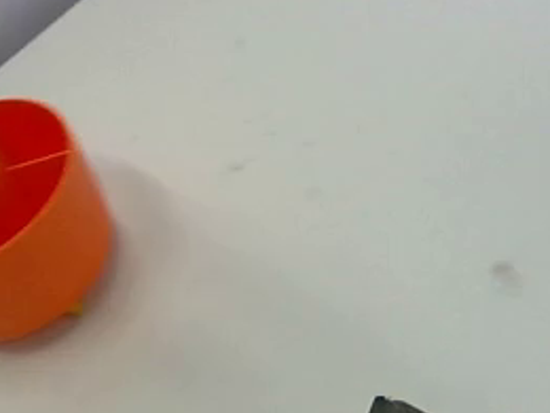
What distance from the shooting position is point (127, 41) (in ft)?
2.356

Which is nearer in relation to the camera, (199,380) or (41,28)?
(199,380)

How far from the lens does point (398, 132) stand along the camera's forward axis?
22.65 inches

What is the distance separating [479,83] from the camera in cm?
58.8

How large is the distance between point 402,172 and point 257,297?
0.123 metres

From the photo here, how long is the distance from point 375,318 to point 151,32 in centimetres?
35.1

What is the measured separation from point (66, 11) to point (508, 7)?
0.414 meters

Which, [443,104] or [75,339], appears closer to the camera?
[75,339]

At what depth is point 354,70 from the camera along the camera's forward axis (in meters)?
0.625

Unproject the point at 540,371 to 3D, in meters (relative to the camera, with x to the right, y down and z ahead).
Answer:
(0.131, 0.084, 0.444)

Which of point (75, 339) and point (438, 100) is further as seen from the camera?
point (438, 100)

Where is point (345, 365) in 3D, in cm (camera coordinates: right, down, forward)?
(3.8, 8.8, 46.8)

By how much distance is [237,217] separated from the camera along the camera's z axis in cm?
55.8

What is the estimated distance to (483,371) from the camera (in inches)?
17.69

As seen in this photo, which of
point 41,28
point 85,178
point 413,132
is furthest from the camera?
point 41,28

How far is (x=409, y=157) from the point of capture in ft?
1.835

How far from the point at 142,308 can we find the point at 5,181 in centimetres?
11.8

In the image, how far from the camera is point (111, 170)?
617 millimetres

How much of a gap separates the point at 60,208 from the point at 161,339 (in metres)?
0.102

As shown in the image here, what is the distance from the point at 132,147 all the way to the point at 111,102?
2.43 inches

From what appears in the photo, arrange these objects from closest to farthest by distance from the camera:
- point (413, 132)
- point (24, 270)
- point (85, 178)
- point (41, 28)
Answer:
1. point (24, 270)
2. point (85, 178)
3. point (413, 132)
4. point (41, 28)

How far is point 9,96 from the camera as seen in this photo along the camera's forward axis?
0.710 metres

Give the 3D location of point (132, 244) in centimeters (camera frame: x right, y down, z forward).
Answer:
(-9.7, 2.6, 56.3)
